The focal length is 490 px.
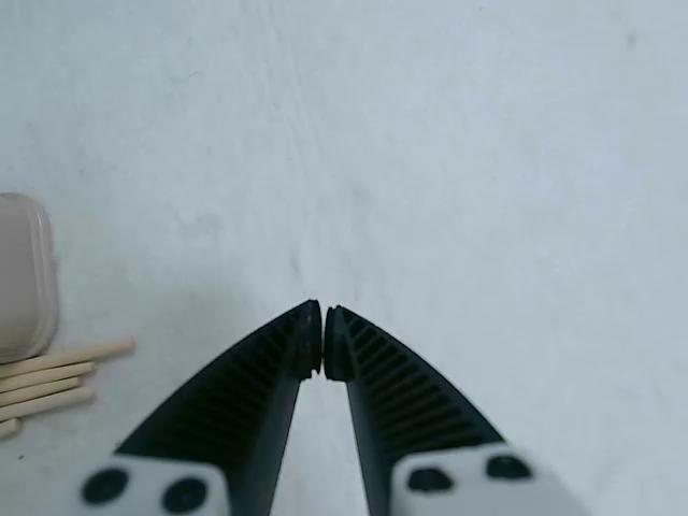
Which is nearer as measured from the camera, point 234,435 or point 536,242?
point 234,435

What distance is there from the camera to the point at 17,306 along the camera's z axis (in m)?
0.191

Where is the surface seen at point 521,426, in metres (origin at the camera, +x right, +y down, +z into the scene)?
(0.073, 0.069, 0.194)

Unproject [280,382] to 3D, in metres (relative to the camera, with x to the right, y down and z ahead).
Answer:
(-0.012, 0.028, 0.103)

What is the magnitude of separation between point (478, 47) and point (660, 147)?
0.284 feet

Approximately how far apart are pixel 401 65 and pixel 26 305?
186 mm

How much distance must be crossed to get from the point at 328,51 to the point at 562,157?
0.365 feet

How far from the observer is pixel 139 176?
8.54 inches

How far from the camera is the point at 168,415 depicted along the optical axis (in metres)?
0.090

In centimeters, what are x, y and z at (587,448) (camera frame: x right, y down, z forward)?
(9.7, 7.7, 19.1)

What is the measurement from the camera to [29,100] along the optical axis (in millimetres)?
226

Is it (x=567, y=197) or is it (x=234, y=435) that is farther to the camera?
(x=567, y=197)

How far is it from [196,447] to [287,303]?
0.123 metres

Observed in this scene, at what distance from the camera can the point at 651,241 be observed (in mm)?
199

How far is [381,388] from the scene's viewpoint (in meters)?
0.101

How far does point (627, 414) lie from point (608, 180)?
94 millimetres

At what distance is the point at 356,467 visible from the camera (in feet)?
0.639

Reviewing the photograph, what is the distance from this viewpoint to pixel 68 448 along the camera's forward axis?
7.98 inches

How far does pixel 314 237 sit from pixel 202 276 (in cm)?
5.1

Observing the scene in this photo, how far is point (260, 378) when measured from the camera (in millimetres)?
104
